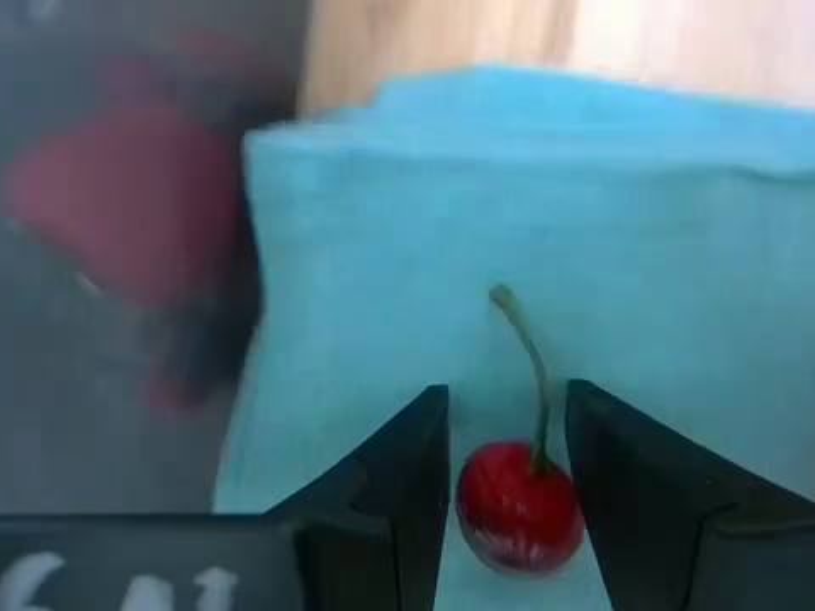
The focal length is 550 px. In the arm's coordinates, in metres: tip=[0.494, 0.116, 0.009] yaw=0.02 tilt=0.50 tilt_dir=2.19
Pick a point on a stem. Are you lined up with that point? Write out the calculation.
Stem: at (532, 367)
Where the gripper would land: (504, 406)
Offset right in the image ~ 0.007 m
Offset up in the image ~ 0.008 m
Image right, in the arm's axes = (cos(yaw), sin(yaw)) = (cos(0.02), sin(0.02)) = (1.000, 0.020)
Image up, in the arm's axes = (-sin(yaw), cos(yaw)) = (-0.020, 1.000)
Move = offset right * image right + offset up * image up = 0.007 * (1.000, 0.020) + 0.008 * (-0.020, 1.000) = (0.007, 0.008) m
New position = tip + move = (0.494, 0.116) + (0.007, 0.008) = (0.501, 0.124) m
Distance to move = sqrt(0.007**2 + 0.008**2) = 0.011 m
Lined up (within 0.02 m)? 0.011 < 0.02, so yes
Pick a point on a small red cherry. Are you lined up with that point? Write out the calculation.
Small red cherry: at (520, 499)
Where the gripper would land: (504, 406)
Offset right in the image ~ 0.006 m
Offset up in the image ~ -0.015 m
Image right, in the arm's axes = (cos(yaw), sin(yaw)) = (cos(0.02), sin(0.02)) = (1.000, 0.020)
Image up, in the arm's axes = (-sin(yaw), cos(yaw)) = (-0.020, 1.000)
Move = offset right * image right + offset up * image up = 0.006 * (1.000, 0.020) + (-0.015) * (-0.020, 1.000) = (0.006, -0.015) m
New position = tip + move = (0.494, 0.116) + (0.006, -0.015) = (0.500, 0.101) m
Distance to move = sqrt(0.006**2 + (-0.015)**2) = 0.016 m
Lined up (within 0.02 m)? 0.016 < 0.02, so yes
